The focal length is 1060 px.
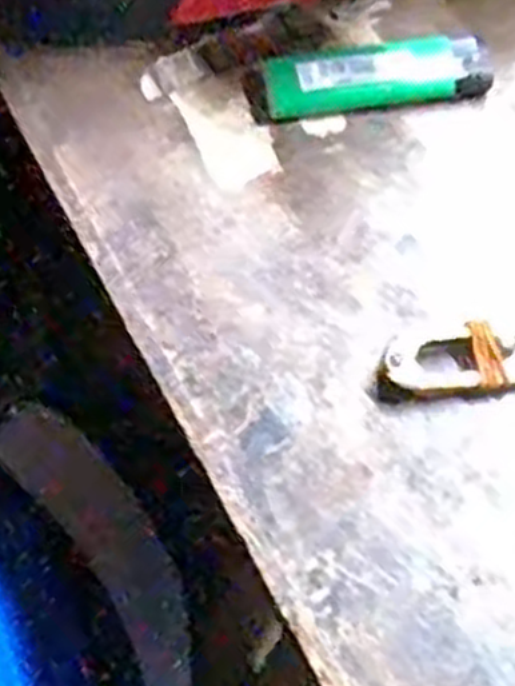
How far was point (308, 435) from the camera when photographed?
1.088 ft

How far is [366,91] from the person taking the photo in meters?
0.372

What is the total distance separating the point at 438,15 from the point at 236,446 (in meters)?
0.184

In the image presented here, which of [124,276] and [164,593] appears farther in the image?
[164,593]

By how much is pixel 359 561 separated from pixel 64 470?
0.179m

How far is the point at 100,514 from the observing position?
1.514 feet

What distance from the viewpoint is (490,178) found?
0.369 m

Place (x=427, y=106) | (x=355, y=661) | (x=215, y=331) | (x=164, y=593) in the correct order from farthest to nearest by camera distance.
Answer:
(x=164, y=593)
(x=427, y=106)
(x=215, y=331)
(x=355, y=661)

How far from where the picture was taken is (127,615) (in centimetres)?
45.9

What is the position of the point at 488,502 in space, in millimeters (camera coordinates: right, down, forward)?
(70, 48, 324)

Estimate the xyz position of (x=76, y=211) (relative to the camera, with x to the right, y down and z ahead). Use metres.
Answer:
(-0.061, -0.045, 0.361)

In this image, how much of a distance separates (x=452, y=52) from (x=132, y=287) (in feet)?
0.465

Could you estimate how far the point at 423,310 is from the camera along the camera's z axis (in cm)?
34.9

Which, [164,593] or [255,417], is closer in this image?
[255,417]

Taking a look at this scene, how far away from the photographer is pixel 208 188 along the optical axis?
0.365 metres

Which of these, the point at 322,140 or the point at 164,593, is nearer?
the point at 322,140

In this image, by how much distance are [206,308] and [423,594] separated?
112 mm

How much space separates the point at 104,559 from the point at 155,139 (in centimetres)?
18.7

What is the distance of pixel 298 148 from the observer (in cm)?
37.2

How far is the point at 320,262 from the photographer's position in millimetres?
355

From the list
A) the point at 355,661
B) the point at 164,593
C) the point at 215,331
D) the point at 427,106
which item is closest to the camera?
the point at 355,661

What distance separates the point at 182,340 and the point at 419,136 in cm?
11.4

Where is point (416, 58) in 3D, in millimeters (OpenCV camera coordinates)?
(56, -101, 373)
